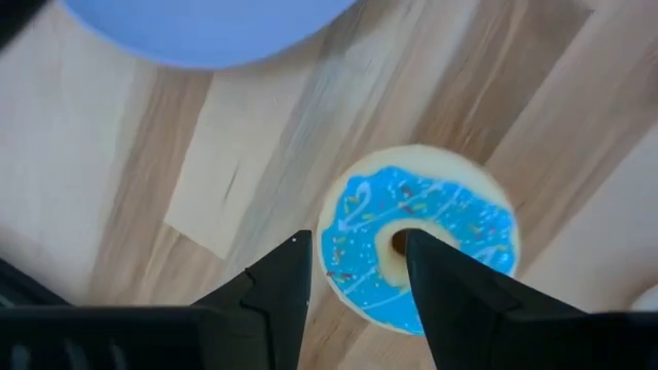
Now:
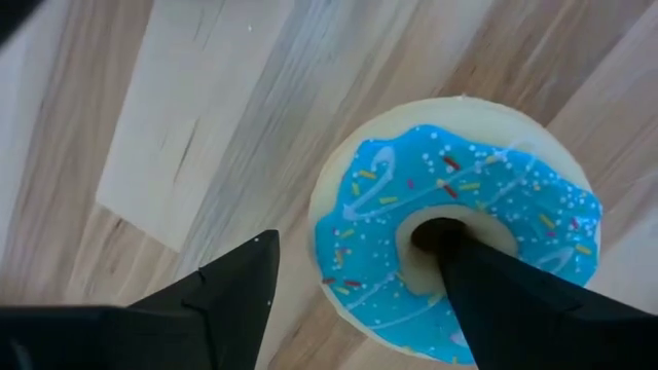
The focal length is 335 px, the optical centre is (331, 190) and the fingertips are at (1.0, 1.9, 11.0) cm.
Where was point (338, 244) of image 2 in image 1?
[336, 247]
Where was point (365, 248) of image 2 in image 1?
[354, 250]
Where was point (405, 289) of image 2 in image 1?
[383, 279]
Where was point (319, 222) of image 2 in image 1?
[323, 232]
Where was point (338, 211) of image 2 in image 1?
[335, 224]
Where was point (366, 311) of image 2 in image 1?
[357, 296]
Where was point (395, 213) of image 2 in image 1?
[373, 225]
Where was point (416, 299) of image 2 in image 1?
[394, 288]
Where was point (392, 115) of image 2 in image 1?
[370, 159]
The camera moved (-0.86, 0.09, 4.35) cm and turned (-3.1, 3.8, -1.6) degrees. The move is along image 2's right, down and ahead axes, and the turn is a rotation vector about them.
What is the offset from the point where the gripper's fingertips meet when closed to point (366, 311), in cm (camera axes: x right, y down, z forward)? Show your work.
Match in image 1: (357, 296)
Lens distortion: small
With the camera's turn undone = (357, 296) rotated by (3.1, -3.8, 1.6) degrees = (332, 276)
Shift in y = 276 - 311 = -35 px
Pixels from centre = 276 - 190 = 86 px
Depth = (focal length · move down - pixels from centre · move ahead) / shift = (335 · 0.09 - 86 · 4.35) / (-35) = (30.15 - 374.1) / (-35) = -343.95 / (-35) = 9.8 cm
Right of the camera = (x - centre x) · depth / focal length = (366 - 331) · 9.8 / 335 = 1.0 cm
Down from the camera = (y - centre y) · depth / focal length = (311 - 190) · 9.8 / 335 = 3.5 cm
Offset = (right, down, depth) - fingertips = (1.0, 3.5, 9.8) - (1.0, 1.9, 11.0) = (0.0, 1.6, -1.2) cm
Would the fingertips close on that exact spot? maybe
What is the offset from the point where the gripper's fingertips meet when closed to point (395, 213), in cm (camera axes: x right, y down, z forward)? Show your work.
Match in image 1: (373, 225)
Lens distortion: small
With the camera's turn undone = (373, 225) rotated by (3.1, -3.8, 1.6) degrees = (350, 207)
Shift in x = 350 - 395 = -45 px
Pixels from centre = 350 - 331 = 19 px
Depth = (focal length · move right - pixels from centre · move ahead) / shift = (335 · (-0.86) - 19 · 4.35) / (-45) = (-288.1 - 82.65) / (-45) = -370.75 / (-45) = 8.2 cm
Right of the camera = (x - centre x) · depth / focal length = (395 - 331) · 8.2 / 335 = 1.6 cm
Down from the camera = (y - centre y) · depth / focal length = (213 - 190) · 8.2 / 335 = 0.6 cm
Offset = (right, down, depth) - fingertips = (1.6, 0.6, 8.2) - (1.0, 1.9, 11.0) = (0.6, -1.3, -2.8) cm
Would the fingertips close on that exact spot? no
